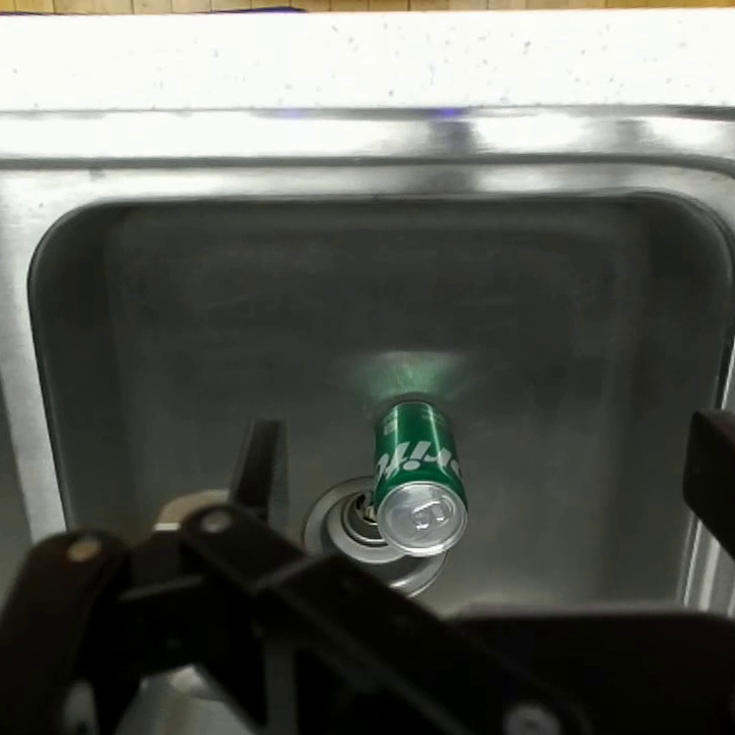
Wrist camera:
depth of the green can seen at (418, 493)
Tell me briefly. Close to 0.433 meters.
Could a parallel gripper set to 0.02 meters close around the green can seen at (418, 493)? no
